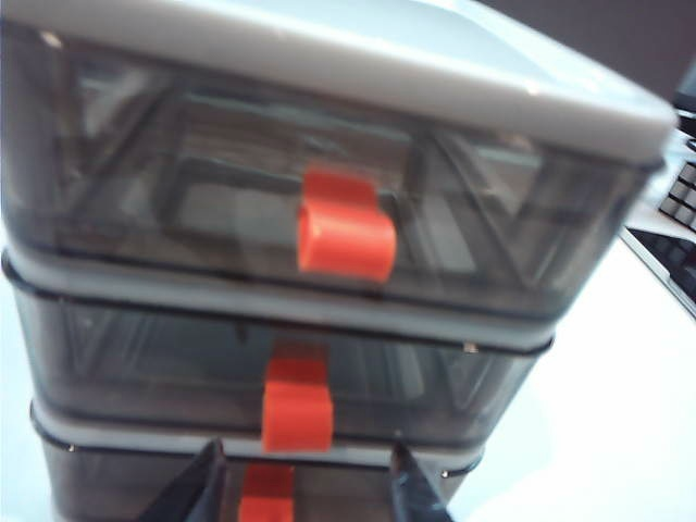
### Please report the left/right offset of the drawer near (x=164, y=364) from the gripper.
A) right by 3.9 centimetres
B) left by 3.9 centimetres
B

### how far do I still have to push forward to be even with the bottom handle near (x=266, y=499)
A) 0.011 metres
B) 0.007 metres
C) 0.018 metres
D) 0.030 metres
D

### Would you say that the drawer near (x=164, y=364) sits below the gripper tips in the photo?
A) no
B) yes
A

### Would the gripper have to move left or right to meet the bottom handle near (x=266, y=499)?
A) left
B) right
A

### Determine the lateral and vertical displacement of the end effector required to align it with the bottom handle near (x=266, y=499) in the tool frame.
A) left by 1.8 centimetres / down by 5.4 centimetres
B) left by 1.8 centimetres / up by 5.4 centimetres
A

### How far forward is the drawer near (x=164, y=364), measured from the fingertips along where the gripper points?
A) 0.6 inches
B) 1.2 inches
B

